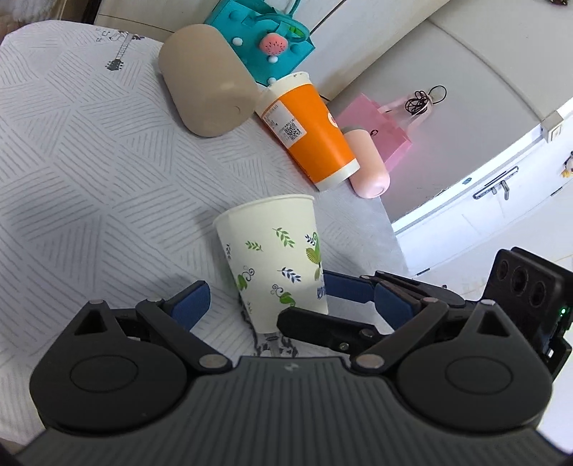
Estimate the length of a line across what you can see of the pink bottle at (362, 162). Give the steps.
True size ≈ 11.3 cm
Edges: (348, 131), (378, 196)
Size in pixels = √((378 - 348)² + (196 - 131)²) = 72 px
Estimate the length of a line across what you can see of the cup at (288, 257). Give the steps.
True size ≈ 5.9 cm
Edges: (233, 277), (320, 246)
Size in pixels = √((320 - 233)² + (277 - 246)²) = 92 px
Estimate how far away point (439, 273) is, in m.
1.584
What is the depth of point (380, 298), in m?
0.136
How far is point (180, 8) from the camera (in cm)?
56.4
